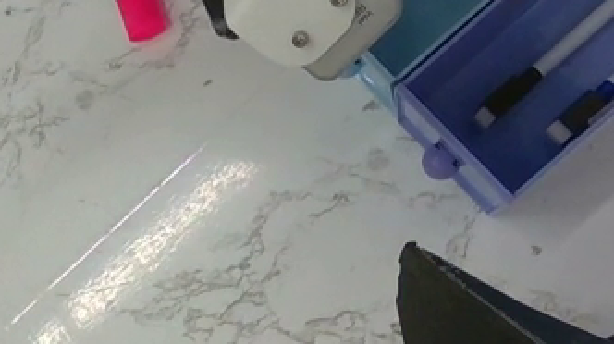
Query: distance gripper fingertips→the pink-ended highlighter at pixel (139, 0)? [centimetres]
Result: 34.2cm away.
